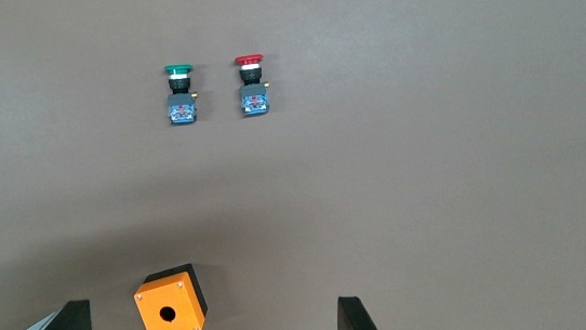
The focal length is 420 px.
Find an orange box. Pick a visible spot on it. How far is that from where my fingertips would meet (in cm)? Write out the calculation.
Where the fingertips would meet: pixel (214, 305), depth ≈ 16.4 cm
Orange box: pixel (169, 300), depth ≈ 55.9 cm
Forward = object depth − fingertip depth = 55.9 − 16.4 = 39.5 cm
Right of the fingertips ≈ -8.7 cm
Down from the fingertips ≈ 13.7 cm
Straight-line distance = √(forward² + right² + down²) = √(39.5² + (-8.7)² + 13.7²) = 42.7 cm
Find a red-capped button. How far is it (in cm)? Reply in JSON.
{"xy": [253, 58], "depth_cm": 54.7}
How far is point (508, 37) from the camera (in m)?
0.55
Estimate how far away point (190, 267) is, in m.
0.61
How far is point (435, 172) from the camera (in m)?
0.58
